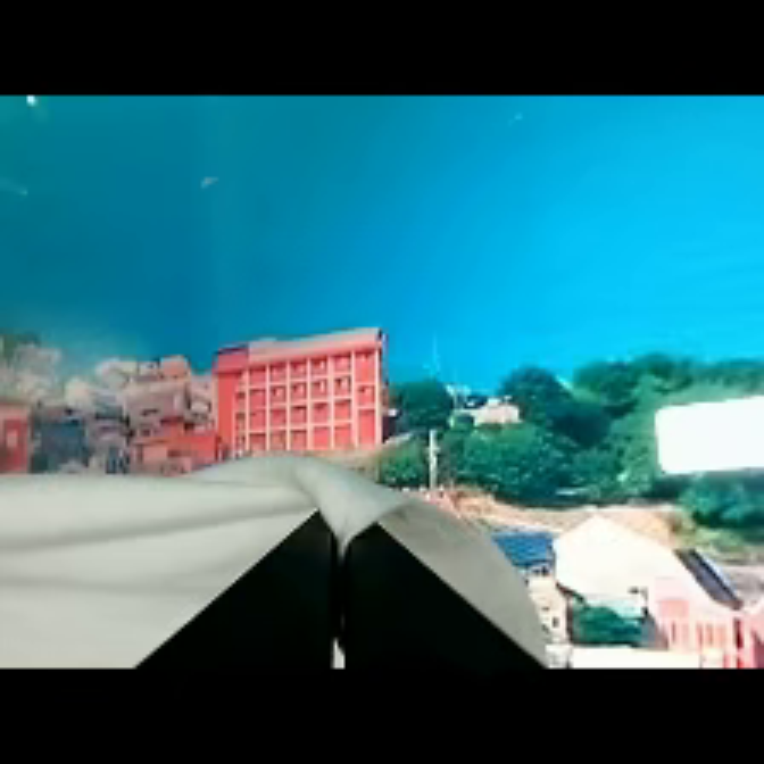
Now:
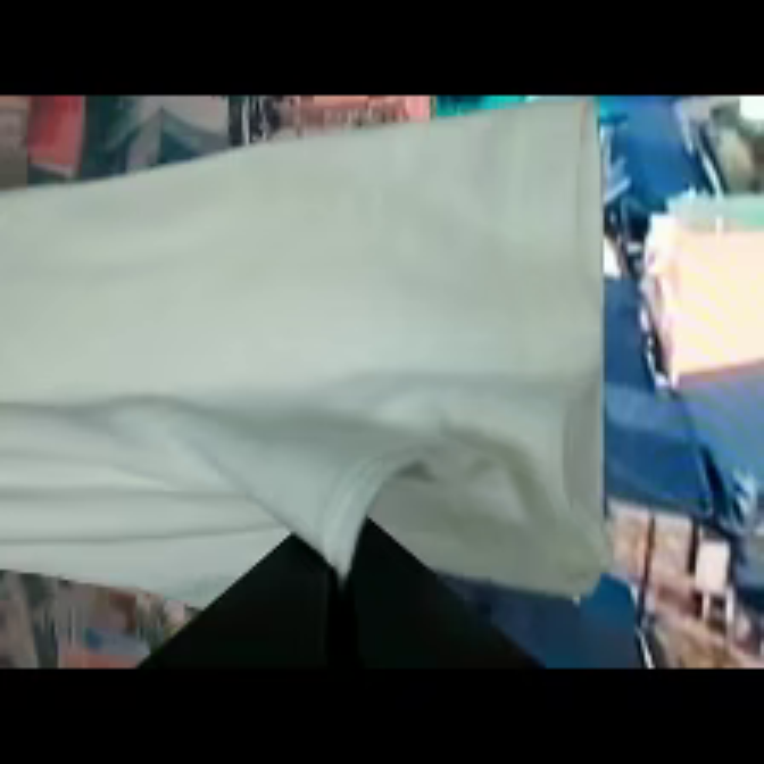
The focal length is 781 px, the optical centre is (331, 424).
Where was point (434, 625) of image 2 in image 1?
on the gripper
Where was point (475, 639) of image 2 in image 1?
on the gripper
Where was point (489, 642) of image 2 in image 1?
on the gripper
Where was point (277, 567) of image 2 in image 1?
on the gripper
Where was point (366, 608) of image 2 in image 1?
on the gripper
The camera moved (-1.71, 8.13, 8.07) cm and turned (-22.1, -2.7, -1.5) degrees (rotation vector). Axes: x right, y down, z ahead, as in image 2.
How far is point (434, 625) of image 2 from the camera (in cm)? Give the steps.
In image 1: it moves with the camera, so can't triangulate
Depth by eye ≈ 10.6 cm
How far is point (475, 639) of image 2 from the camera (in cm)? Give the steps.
In image 1: it moves with the camera, so can't triangulate
Depth by eye ≈ 10.1 cm
